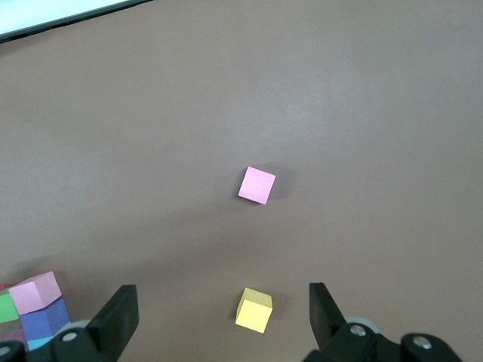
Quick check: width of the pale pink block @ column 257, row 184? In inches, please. It measures about 2.3in.
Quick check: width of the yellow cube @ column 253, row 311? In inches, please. It measures about 2.7in.
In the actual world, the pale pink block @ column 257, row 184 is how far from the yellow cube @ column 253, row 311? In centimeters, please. approx 27.0cm
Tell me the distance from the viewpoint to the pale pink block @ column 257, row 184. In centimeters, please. 59.3cm or so.
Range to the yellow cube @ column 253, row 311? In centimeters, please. It's roughly 61.6cm from the lens.
